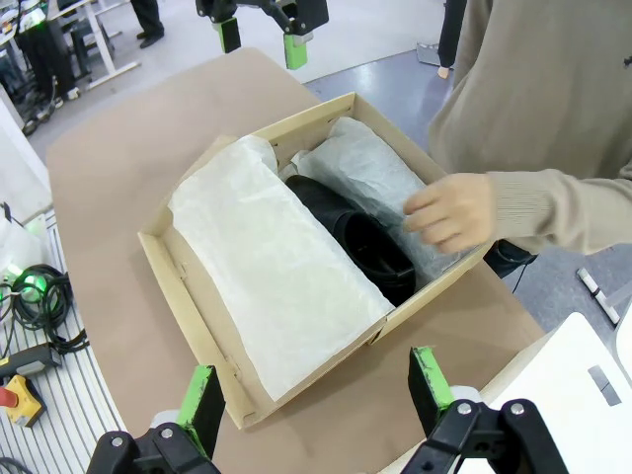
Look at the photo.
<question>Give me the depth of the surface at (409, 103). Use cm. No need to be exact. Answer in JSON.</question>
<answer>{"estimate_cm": 176}</answer>
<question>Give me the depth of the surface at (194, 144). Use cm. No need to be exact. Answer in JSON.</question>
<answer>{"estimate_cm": 68}</answer>
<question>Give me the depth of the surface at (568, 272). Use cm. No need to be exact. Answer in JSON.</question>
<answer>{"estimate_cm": 110}</answer>
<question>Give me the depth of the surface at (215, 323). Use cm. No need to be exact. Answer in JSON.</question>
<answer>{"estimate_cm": 50}</answer>
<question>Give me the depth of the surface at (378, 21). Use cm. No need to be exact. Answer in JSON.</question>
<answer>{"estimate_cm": 209}</answer>
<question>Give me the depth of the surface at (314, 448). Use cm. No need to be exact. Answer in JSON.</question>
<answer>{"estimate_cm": 40}</answer>
